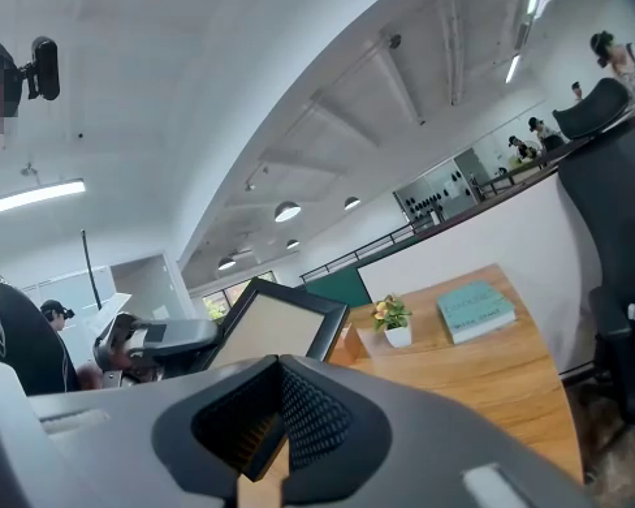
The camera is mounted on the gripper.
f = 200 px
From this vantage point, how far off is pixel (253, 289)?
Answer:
It's roughly 20.7 cm from the lens.
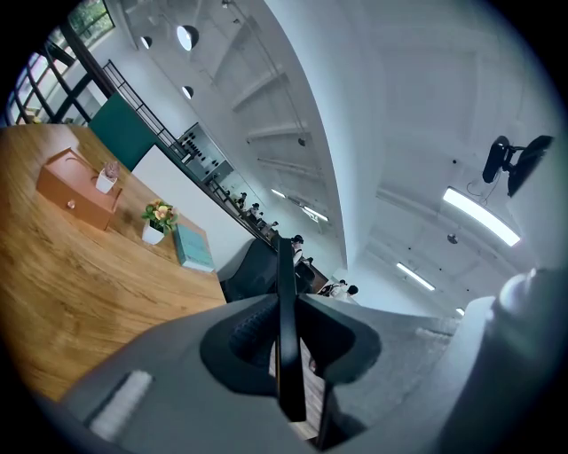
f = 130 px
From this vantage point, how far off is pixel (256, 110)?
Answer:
It's roughly 319.1 cm from the lens.
